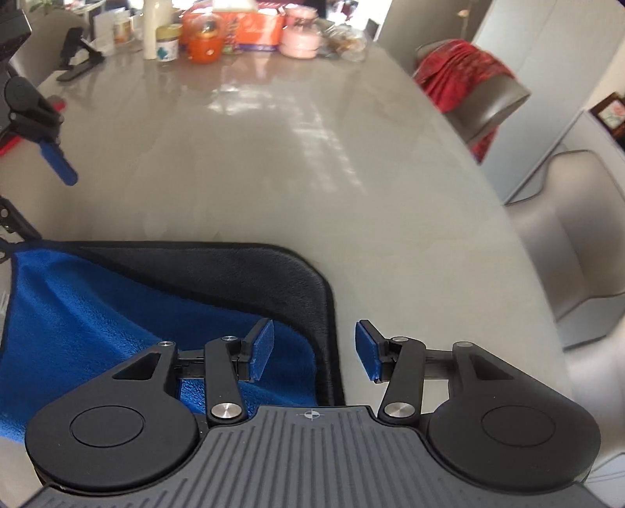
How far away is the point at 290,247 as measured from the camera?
250 mm

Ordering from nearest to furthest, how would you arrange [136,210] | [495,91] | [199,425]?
1. [199,425]
2. [136,210]
3. [495,91]

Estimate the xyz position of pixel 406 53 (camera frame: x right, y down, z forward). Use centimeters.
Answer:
(87.7, -194.2, 215.0)

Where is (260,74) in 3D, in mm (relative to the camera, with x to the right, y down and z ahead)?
(-89, -316, 421)

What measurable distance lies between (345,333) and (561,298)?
0.758 m

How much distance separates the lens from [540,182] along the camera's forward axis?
0.864 metres

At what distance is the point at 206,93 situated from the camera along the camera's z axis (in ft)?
1.166

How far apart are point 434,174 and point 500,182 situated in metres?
0.998

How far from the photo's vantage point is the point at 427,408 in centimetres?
19.8

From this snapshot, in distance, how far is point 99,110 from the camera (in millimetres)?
299

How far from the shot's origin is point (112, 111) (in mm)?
302

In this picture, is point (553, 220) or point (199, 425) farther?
point (553, 220)

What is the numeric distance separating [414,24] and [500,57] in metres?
1.541

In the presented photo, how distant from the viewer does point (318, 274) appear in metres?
0.235

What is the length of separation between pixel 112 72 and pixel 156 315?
504 mm

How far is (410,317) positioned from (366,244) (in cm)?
7.9

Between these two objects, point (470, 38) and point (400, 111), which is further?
point (470, 38)

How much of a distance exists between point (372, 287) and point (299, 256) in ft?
0.224

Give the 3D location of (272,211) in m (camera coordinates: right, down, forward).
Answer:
(-0.037, -0.044, 0.266)

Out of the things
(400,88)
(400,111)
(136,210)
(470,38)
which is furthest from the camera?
(470,38)

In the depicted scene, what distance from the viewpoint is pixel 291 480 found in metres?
0.038

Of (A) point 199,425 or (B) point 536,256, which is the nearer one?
(A) point 199,425

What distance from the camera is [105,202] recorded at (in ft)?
0.748
